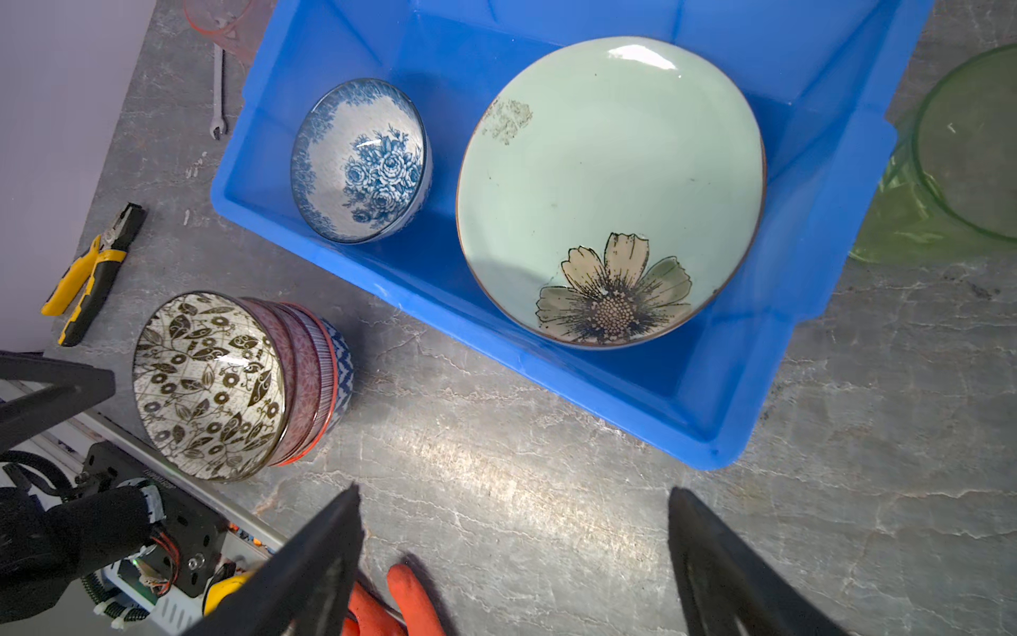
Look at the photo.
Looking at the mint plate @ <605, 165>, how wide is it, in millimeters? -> about 196 mm
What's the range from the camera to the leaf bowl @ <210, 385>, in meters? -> about 0.276 m
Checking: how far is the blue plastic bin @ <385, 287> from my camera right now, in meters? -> about 0.211 m
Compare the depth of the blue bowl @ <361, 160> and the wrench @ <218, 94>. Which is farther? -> the wrench
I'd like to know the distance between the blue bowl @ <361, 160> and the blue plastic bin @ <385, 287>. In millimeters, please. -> about 157 mm
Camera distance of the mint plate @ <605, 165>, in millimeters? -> about 251 mm
